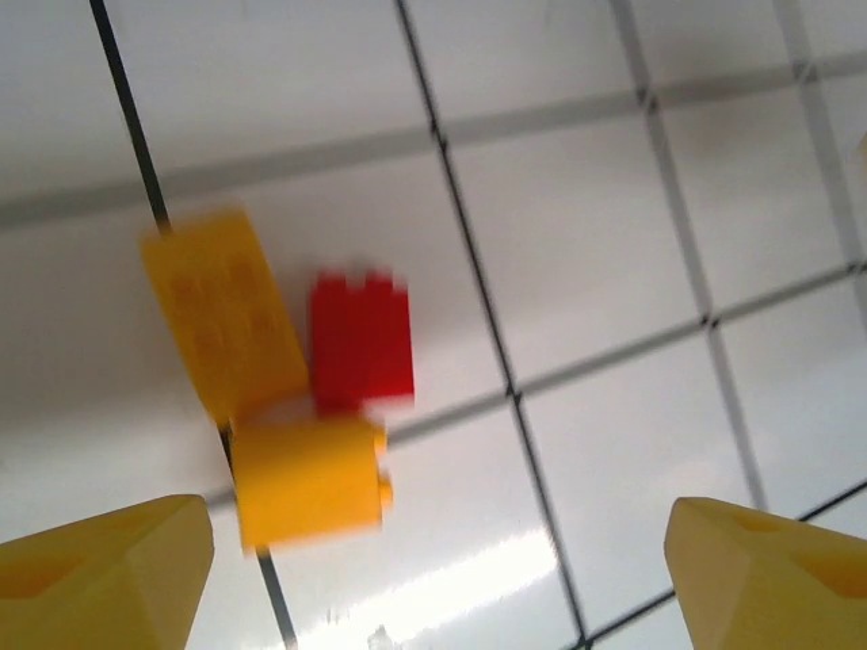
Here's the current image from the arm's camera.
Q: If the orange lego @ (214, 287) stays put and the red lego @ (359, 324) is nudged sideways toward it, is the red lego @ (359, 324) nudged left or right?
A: left
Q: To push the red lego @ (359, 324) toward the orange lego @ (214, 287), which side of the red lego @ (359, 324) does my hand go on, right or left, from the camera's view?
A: right
